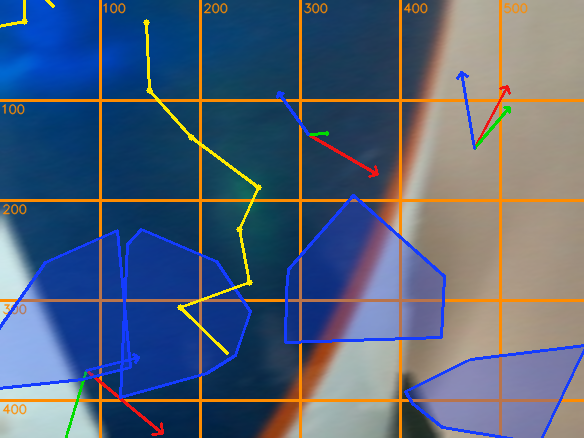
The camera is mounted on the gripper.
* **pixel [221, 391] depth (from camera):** 8 centimeters
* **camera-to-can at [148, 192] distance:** 7 centimeters
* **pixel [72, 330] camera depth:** 7 centimeters
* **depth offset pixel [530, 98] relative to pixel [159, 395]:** 15 centimeters
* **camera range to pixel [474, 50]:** 23 centimeters
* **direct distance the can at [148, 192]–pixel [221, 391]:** 3 centimeters
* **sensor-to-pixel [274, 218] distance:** 8 centimeters
